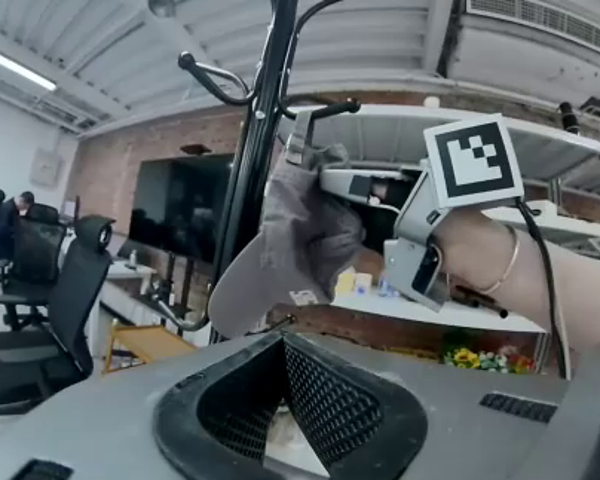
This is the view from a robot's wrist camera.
(1) Which is nearer to the camera, would you say: point <403, 225> or point <83, 159>?
Solution: Point <403, 225>.
(2) How far does the camera sit from point <95, 183>?
Solution: Roughly 8.3 feet.
(3) Given 2 feet, is point <164, 335> nearer the camera than that? Answer yes or no.
Solution: No.
(4) So how far is point <369, 140> from point <140, 31>?
Solution: Roughly 7.5 feet.
(5) Depth estimate for point <369, 140>, please.
Solution: Roughly 4.0 feet.
